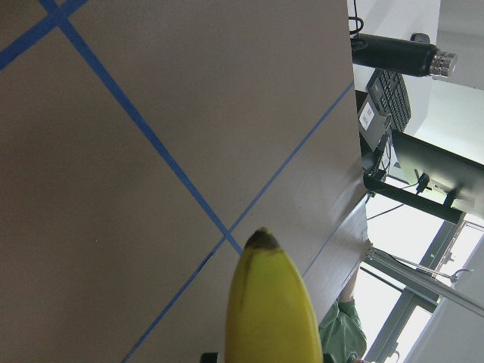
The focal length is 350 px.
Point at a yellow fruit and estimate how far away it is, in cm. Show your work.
Location: (271, 328)
Opposite edges: (230, 295), (308, 295)
Span in pixels = 308 - 230 = 78 px
Actual span ≈ 3.2 cm
Depth = focal length × actual span / span in pixels = 350 × 3.2 / 78 = 14.4 cm
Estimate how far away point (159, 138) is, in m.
0.41
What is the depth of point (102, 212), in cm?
38.7
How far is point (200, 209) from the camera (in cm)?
50.9
